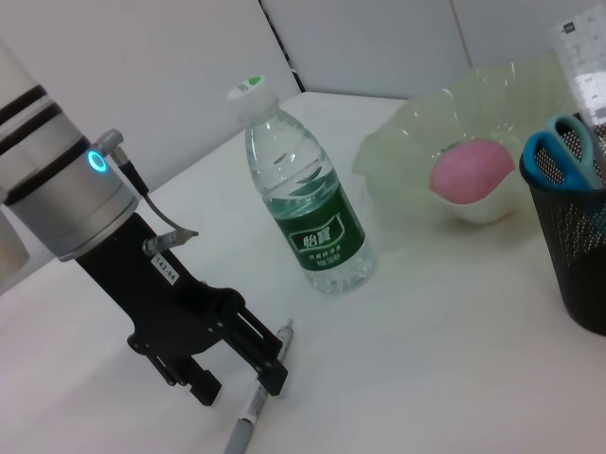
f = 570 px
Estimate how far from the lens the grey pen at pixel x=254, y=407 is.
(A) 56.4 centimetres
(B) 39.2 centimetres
B
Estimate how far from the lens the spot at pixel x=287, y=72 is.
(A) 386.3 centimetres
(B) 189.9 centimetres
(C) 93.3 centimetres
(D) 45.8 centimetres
C
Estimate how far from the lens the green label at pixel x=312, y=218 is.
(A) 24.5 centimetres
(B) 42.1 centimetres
B
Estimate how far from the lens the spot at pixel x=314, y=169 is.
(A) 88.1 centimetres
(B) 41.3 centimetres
B
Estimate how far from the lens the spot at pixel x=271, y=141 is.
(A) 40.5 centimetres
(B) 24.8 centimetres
A
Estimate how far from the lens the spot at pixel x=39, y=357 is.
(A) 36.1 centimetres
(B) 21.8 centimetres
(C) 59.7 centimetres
C
